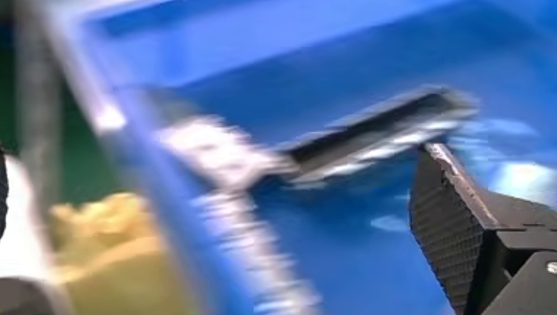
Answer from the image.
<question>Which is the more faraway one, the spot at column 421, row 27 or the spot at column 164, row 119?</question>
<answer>the spot at column 421, row 27</answer>
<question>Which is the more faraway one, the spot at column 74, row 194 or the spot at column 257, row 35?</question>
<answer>the spot at column 74, row 194</answer>
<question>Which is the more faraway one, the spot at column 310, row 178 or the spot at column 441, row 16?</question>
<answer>the spot at column 441, row 16</answer>
